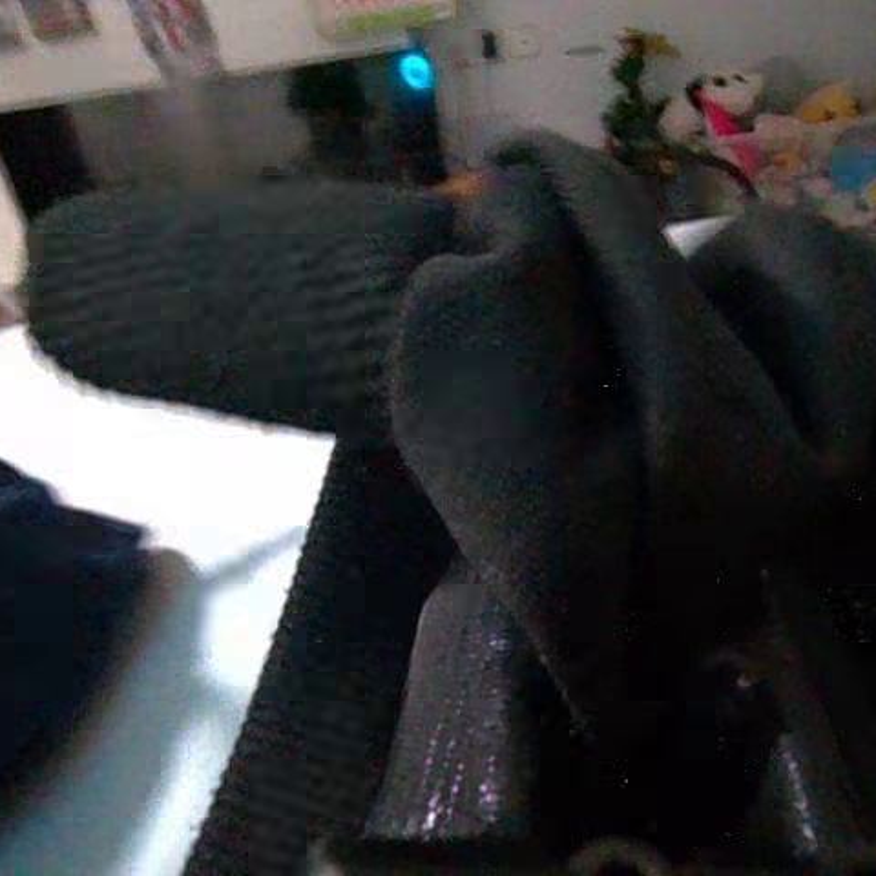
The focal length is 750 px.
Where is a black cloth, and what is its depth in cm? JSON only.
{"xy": [595, 424], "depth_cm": 5.8}
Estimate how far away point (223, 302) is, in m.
0.06
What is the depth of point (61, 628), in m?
0.18
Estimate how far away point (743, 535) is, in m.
0.06
